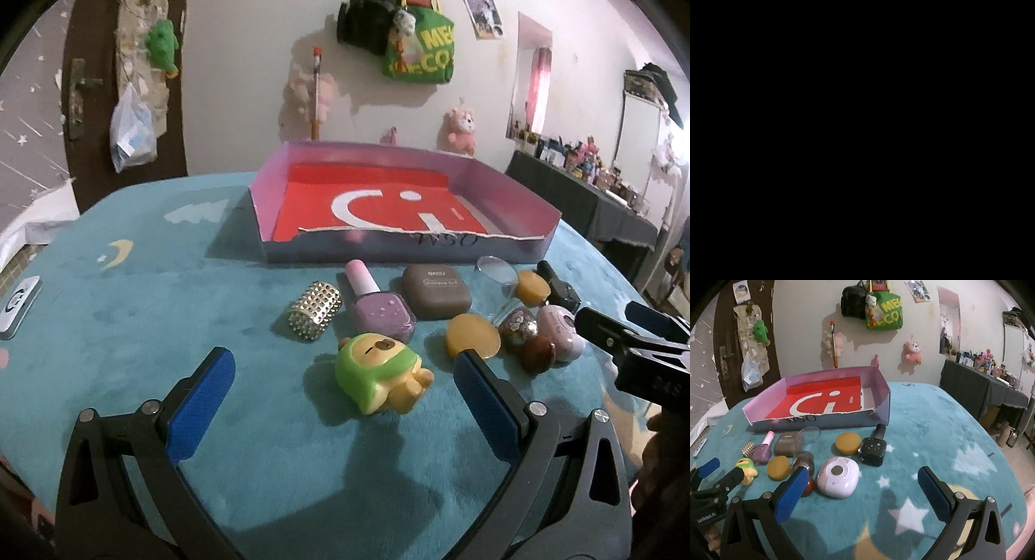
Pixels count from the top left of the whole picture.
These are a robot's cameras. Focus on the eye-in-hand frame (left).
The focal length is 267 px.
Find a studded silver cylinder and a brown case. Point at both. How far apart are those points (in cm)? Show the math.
Studded silver cylinder: at (315, 311), depth: about 15.4 cm
Brown case: at (434, 291), depth: about 18.1 cm
Difference in the image plane: about 8.2 cm
Depth difference = 18.1 - 15.4 = 2.7 cm
Total distance = sqrt(difference in the image plane^2 + depth difference^2) = sqrt(8.2^2 + 2.7^2) = 8.6 cm
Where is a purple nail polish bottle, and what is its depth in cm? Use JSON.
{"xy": [379, 311], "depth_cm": 16.1}
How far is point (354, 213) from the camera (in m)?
0.310
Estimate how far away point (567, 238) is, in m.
0.333
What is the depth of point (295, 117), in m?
1.094
